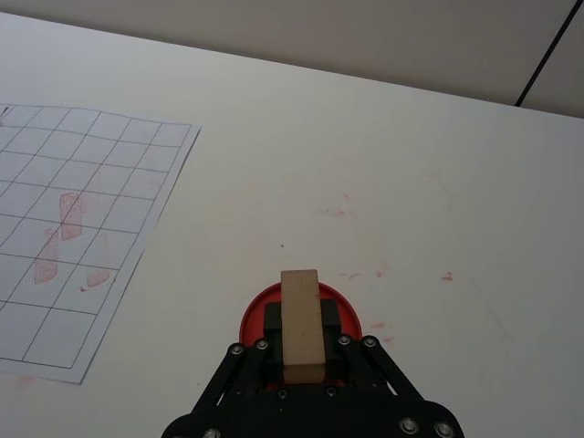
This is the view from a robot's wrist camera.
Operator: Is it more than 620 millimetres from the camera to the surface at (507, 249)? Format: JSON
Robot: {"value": false}
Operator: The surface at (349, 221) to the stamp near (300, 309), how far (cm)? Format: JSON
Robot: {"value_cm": 11.1}
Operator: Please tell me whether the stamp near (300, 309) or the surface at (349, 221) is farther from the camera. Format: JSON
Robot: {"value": "surface at (349, 221)"}
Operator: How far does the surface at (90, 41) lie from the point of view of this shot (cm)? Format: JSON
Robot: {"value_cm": 35.8}
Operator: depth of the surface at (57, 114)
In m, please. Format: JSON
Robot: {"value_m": 0.293}
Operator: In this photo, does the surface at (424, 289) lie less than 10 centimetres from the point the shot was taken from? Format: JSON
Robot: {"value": false}
